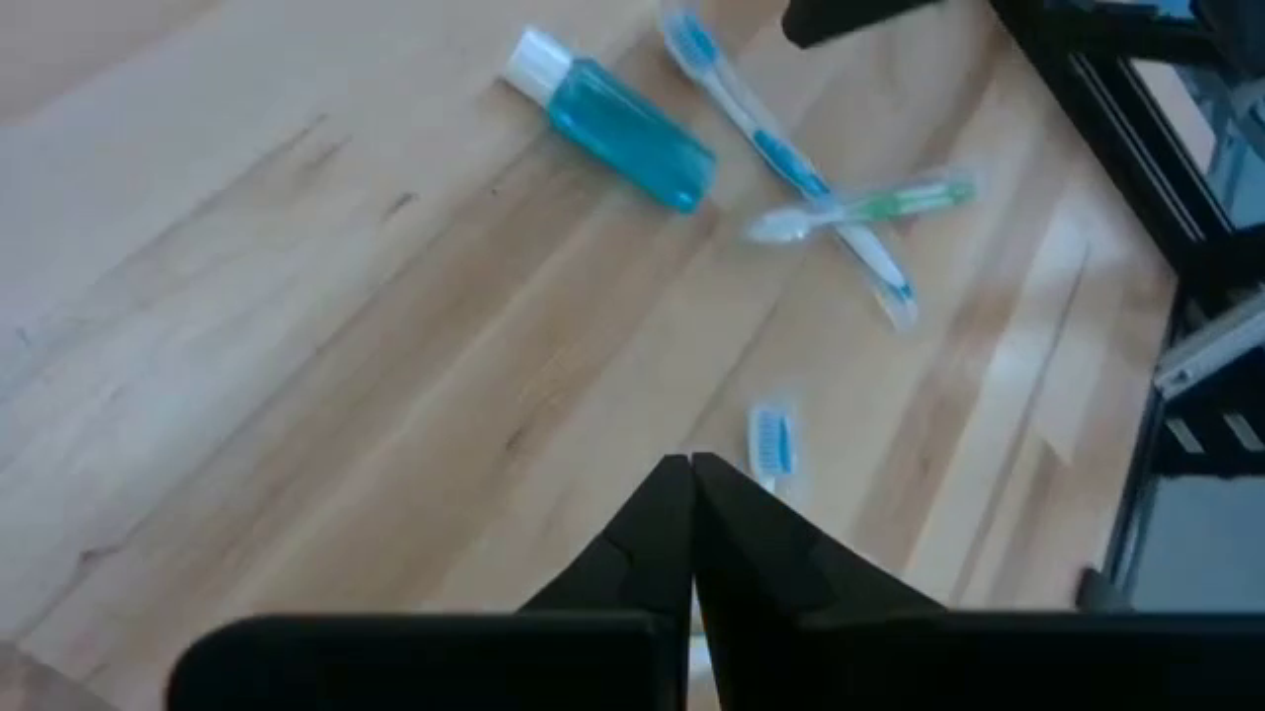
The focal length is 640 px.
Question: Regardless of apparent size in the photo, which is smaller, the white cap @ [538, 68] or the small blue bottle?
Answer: the white cap

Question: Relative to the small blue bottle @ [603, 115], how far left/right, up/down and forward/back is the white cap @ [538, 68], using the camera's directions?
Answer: left by 24 millimeters, up by 14 millimeters, back by 9 millimeters

